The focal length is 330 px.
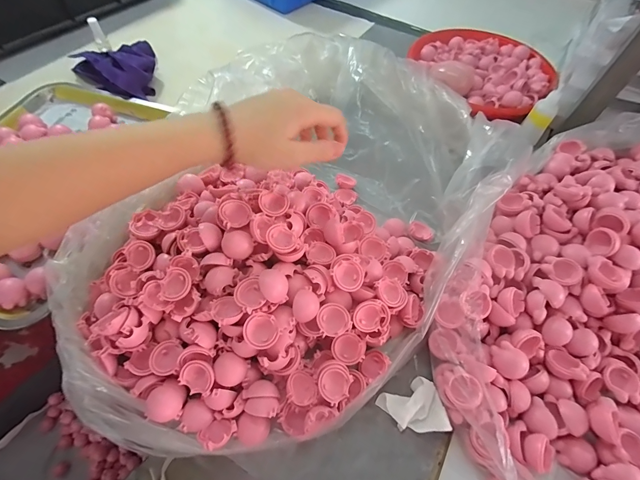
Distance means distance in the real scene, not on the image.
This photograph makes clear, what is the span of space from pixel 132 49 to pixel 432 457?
0.709 meters

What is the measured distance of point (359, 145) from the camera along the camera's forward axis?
47.0 cm

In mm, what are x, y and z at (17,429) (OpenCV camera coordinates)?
(-713, 445, 757)

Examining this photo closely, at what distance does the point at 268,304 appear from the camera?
28.7cm

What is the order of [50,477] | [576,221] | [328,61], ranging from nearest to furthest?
[576,221]
[328,61]
[50,477]

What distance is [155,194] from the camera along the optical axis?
0.369 m

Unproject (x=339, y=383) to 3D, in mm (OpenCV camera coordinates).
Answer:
(17, 129, 294)

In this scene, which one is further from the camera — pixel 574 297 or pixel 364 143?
pixel 364 143

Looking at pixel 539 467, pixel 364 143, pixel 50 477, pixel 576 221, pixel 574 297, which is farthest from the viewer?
pixel 50 477

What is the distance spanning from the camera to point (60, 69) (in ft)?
1.811

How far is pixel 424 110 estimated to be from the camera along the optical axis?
46.2 cm

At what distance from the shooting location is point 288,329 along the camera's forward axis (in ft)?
0.944

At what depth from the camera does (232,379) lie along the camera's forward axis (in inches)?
11.27

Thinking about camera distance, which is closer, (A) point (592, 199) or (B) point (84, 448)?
(A) point (592, 199)

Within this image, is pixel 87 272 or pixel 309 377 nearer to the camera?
pixel 309 377

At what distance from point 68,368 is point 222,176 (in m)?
0.248

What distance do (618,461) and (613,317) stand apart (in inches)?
5.02

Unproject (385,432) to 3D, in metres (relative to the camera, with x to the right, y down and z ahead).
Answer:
(0.060, 0.176, 0.299)

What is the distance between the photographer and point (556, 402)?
0.990 feet

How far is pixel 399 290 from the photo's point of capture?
32.6 centimetres

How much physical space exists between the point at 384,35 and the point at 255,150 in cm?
58.7

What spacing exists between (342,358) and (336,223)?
0.130 metres

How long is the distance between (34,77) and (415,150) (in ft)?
2.043
